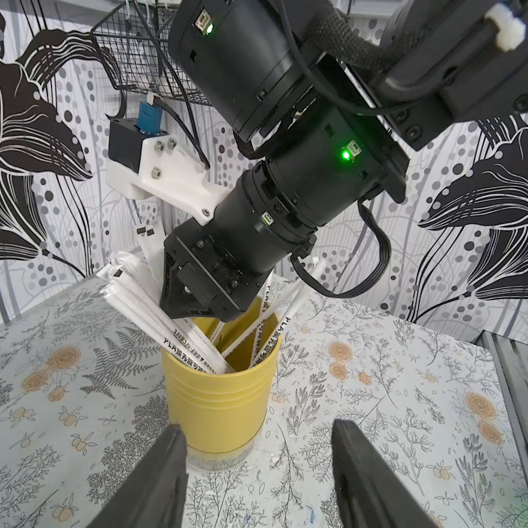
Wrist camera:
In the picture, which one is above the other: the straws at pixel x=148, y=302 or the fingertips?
In the picture, the straws at pixel x=148, y=302 is above the fingertips.
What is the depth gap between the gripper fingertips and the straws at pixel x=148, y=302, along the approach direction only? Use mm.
Something like 132 mm.
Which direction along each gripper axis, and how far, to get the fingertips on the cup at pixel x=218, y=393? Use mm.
You'd move 30 mm left, 109 mm down and 111 mm forward.
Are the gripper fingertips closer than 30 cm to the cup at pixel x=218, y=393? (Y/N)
Y
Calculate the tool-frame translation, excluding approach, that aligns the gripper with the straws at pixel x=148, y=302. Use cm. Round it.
Go 8 cm left and 4 cm down.
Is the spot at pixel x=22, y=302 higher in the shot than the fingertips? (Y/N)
Y.
